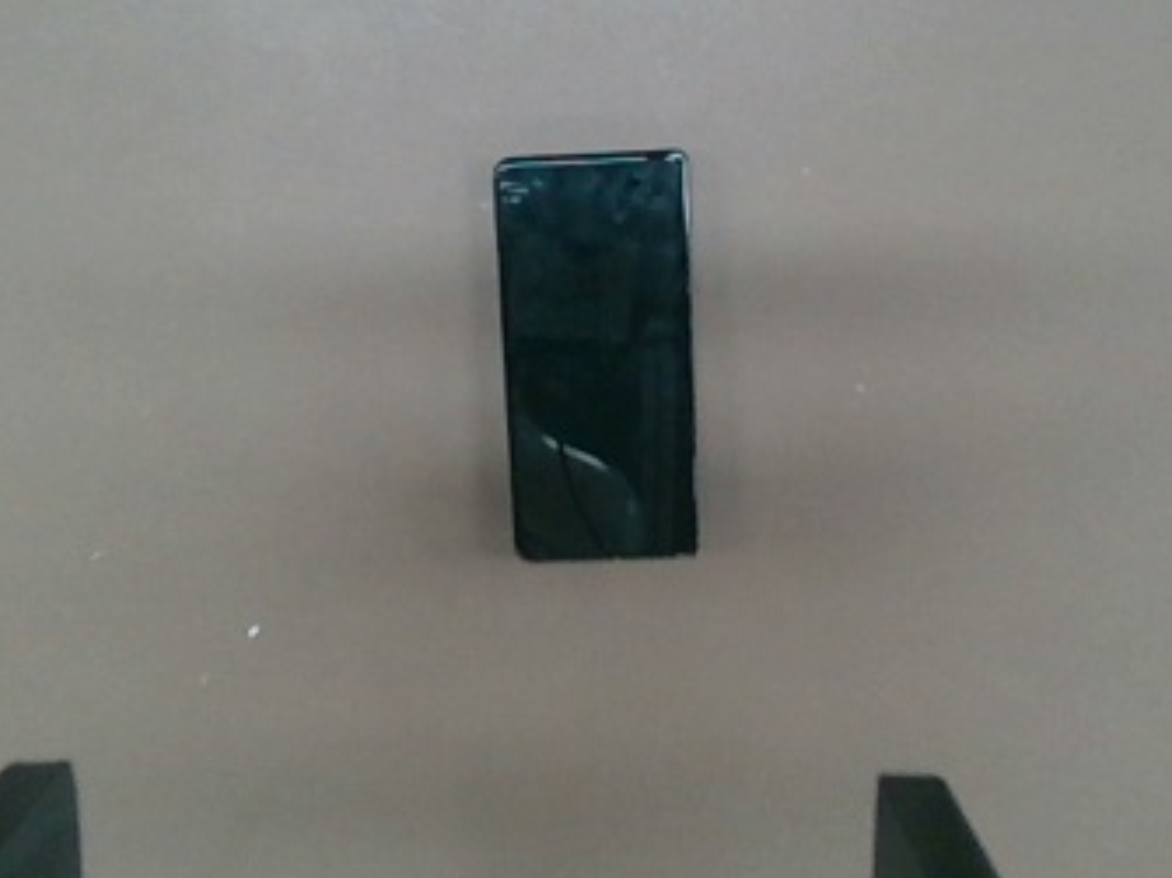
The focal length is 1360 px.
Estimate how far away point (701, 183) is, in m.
0.511
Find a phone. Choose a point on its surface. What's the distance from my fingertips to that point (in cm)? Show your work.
Where the fingertips would meet: pixel (490, 806), depth ≈ 16.4 cm
Phone: pixel (596, 292), depth ≈ 51.3 cm
Forward = object depth - fingertip depth = 51.3 - 16.4 = 34.9 cm
Right of the fingertips ≈ 1.7 cm
Down from the fingertips ≈ -6.8 cm
Distance = √(forward² + right² + down²) = √(34.9² + 1.7² + (-6.8)²) = 35.6 cm
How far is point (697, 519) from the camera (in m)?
0.536
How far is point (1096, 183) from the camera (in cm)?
51.1
